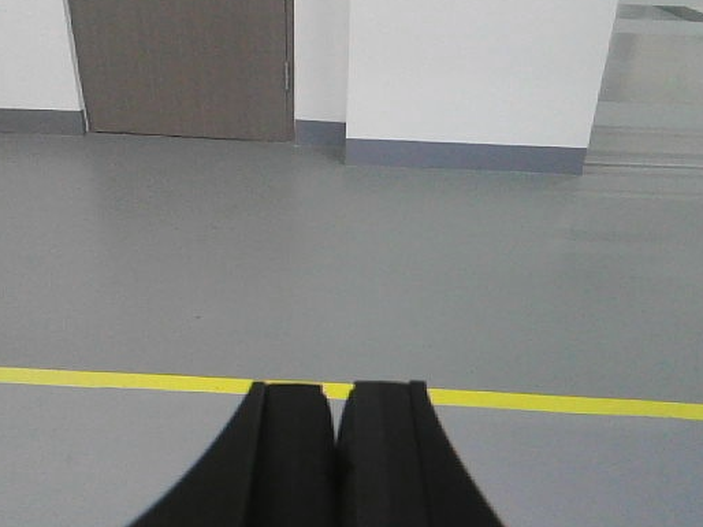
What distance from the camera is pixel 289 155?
2.775 metres

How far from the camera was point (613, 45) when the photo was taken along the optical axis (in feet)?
8.310

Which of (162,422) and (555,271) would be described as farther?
(555,271)

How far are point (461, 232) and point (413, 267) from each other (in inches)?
11.69

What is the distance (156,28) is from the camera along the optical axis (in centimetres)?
272.4

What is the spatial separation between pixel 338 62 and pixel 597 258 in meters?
1.320

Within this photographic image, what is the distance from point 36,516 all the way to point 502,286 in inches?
49.69

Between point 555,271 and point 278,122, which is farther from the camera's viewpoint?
point 278,122

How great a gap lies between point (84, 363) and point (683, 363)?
139.0 cm

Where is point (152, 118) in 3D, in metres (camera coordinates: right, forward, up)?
(-0.858, 2.907, 0.626)

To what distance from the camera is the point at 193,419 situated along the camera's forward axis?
139.2 cm

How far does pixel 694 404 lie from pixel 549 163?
137.9 cm

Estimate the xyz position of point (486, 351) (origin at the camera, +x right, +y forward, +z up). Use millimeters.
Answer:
(322, 1630, -210)

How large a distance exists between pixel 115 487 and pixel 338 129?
6.328 ft

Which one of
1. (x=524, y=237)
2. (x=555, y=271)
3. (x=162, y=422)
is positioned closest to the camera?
(x=162, y=422)

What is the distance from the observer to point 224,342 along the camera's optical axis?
1.628 meters

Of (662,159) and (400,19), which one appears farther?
(662,159)

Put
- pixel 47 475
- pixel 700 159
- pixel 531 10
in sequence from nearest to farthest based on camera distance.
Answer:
pixel 47 475
pixel 531 10
pixel 700 159

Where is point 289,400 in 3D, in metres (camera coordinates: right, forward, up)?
(-0.011, 0.124, -0.025)

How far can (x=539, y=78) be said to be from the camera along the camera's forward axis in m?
2.519

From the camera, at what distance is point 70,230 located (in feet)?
6.988

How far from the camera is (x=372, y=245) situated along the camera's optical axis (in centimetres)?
208.6

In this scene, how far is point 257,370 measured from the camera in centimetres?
153.2
